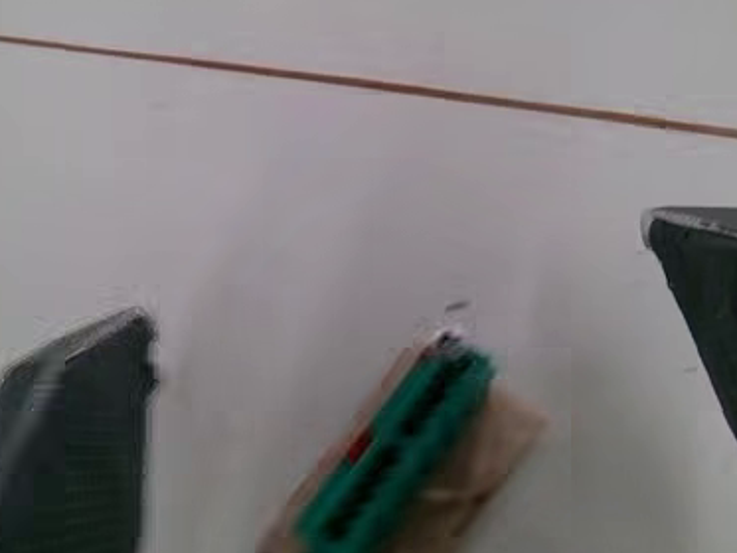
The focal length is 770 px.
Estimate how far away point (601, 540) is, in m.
0.124
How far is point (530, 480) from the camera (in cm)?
13.1
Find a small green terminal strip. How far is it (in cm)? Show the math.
Pixel: (360, 504)
Endpoints: (355, 442), (420, 487)
Apparent size = √((420 - 355)² + (487 - 442)²) = 79 px
True size ≈ 1.2 cm
Depth = focal length × true size / apparent size = 770 × 1.2 / 79 = 11.7 cm
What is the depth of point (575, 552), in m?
0.124
